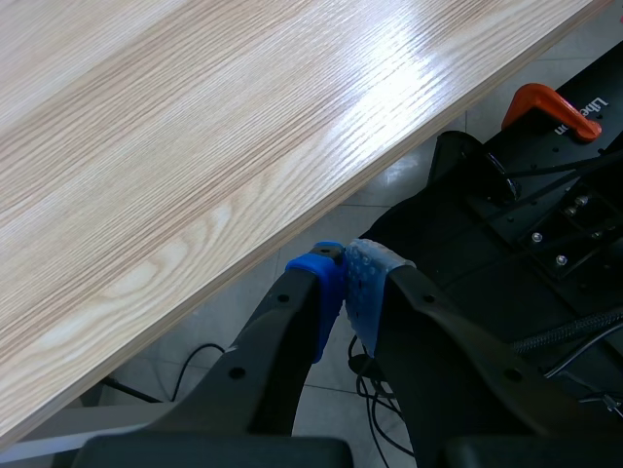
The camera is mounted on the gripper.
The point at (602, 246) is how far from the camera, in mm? 353 mm
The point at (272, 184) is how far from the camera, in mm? 212 mm
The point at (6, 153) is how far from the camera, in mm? 270 mm
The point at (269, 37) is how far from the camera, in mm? 250 mm
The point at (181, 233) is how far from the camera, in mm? 214 mm
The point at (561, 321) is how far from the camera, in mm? 359 mm
